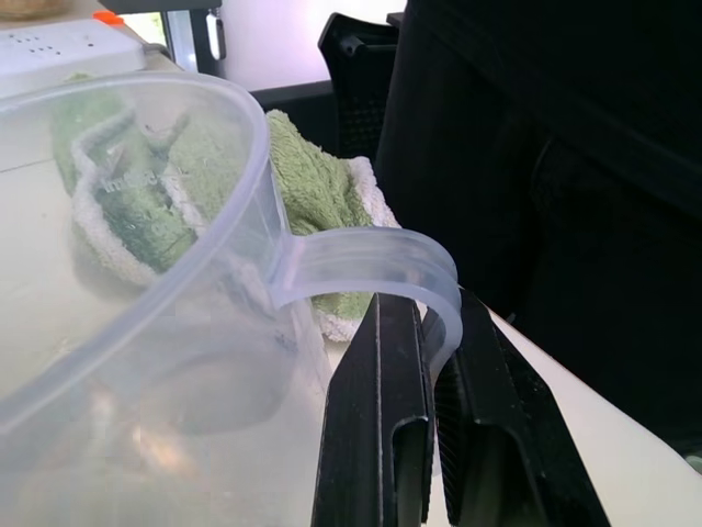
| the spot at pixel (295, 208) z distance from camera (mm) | 191 |
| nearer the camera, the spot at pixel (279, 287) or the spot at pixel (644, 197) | spot at pixel (279, 287) |
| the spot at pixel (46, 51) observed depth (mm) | 361 |
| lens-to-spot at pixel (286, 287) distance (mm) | 76 |
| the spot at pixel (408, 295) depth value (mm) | 73 |
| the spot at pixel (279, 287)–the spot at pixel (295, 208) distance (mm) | 120 |
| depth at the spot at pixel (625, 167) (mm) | 220 |
